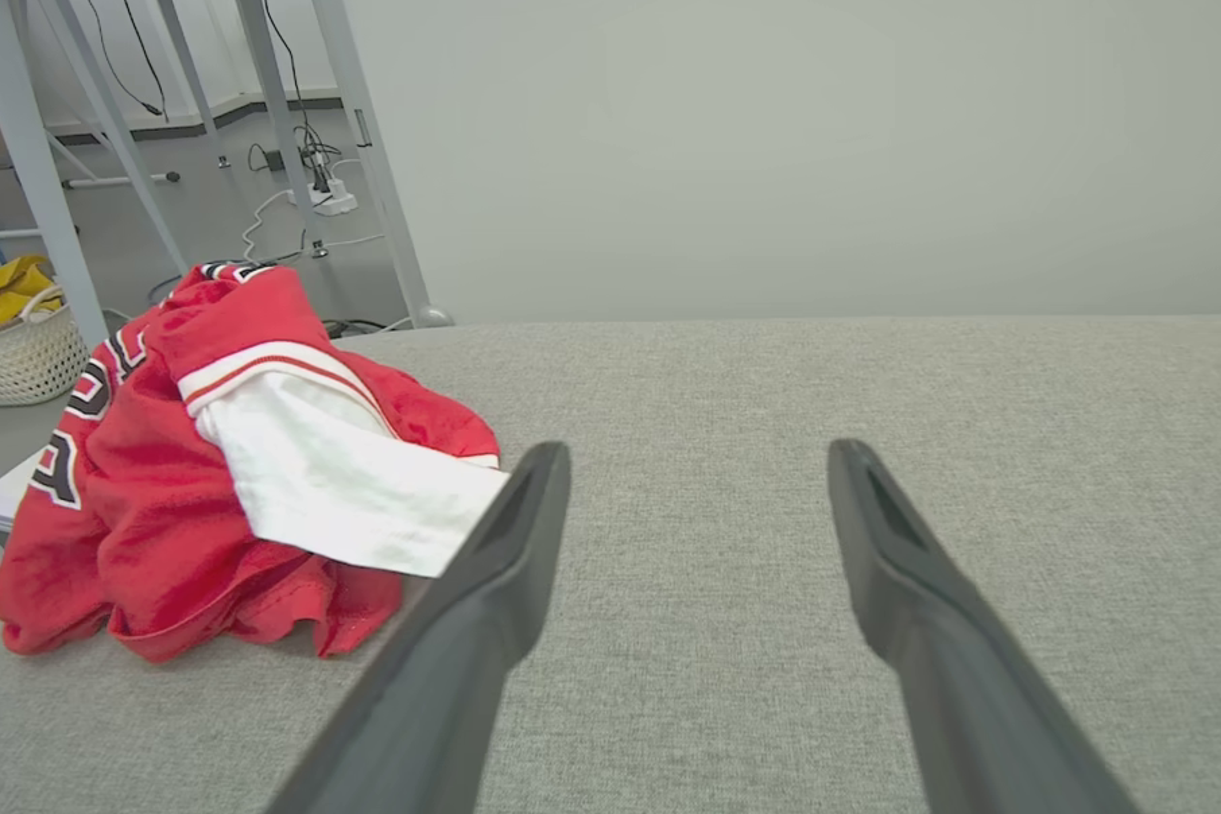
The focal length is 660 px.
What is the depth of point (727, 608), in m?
0.26
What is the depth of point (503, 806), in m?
0.21
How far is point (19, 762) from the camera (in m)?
0.23
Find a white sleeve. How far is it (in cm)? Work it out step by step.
Pixel: (338, 485)
Endpoints: (307, 550), (362, 427)
Span in pixels = sqrt((362 - 307)^2 + (550 - 427)^2) = 135 px
Actual span ≈ 4.7 cm
Depth = focal length * actual span / span in pixels = 660 * 4.7 / 135 = 23.0 cm
